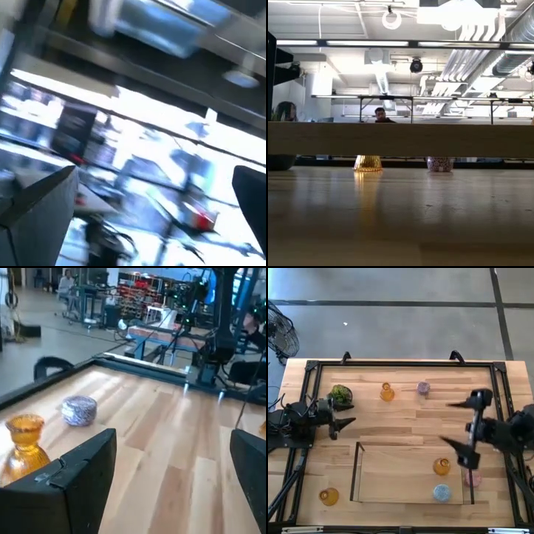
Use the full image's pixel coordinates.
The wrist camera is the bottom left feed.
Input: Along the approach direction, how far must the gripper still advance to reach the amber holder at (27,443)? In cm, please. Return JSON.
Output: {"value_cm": 13.9}
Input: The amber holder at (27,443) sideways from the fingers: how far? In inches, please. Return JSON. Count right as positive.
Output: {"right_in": -6.0}
